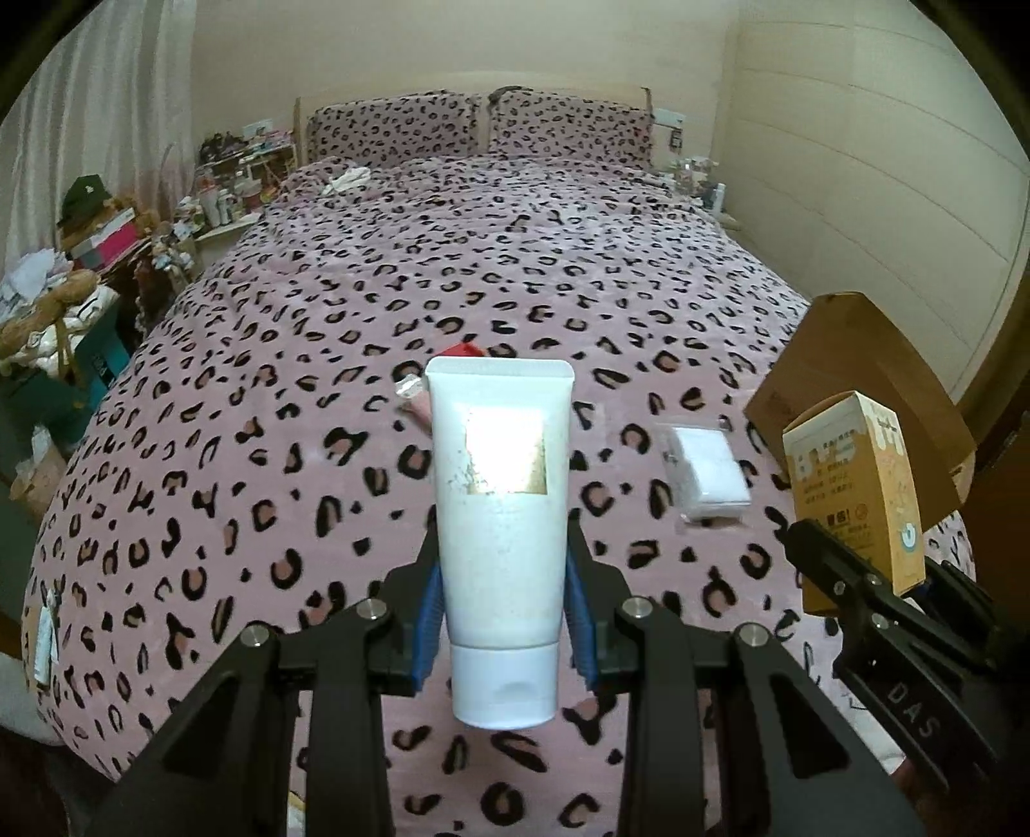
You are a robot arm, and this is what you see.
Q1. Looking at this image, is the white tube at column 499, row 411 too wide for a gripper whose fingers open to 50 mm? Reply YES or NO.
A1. NO.

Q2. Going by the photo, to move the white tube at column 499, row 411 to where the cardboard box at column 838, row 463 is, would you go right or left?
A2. Right.

